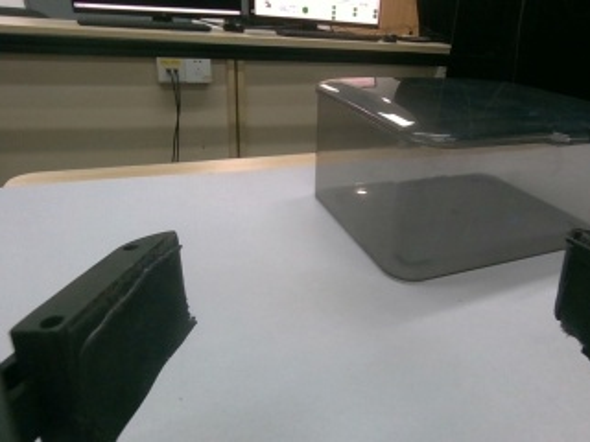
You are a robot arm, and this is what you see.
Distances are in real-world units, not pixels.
Prompt: How far apart, point to point, are the spot at [231, 207] and the spot at [330, 258]?
Response: About 113 mm apart.

Prompt: Depth estimate for the spot at [364, 267], please.
Response: Estimated at 275 mm.

Prompt: distance from camera to the spot at [559, 69]?
Response: Maybe 1272 mm.

Prompt: From the camera's point of view, is the spot at [330, 258] more than 150 mm away? (yes/no)
Response: Yes.

Prompt: Which one is closer up, the spot at [393, 264] or the spot at [255, 56]?
Response: Closer: the spot at [393, 264]

Prompt: Tell me which of the spot at [301, 385] and the spot at [231, 207] is more distant from the lens.
Response: That would be the spot at [231, 207].

Prompt: How far are the spot at [559, 69] and the spot at [393, 264] from each other?
Response: Just about 1417 mm.

